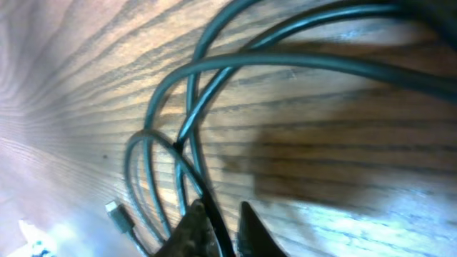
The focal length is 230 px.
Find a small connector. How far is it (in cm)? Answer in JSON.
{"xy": [116, 210], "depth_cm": 19.8}
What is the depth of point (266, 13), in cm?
6.9
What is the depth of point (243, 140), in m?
0.093
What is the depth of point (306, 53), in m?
0.065
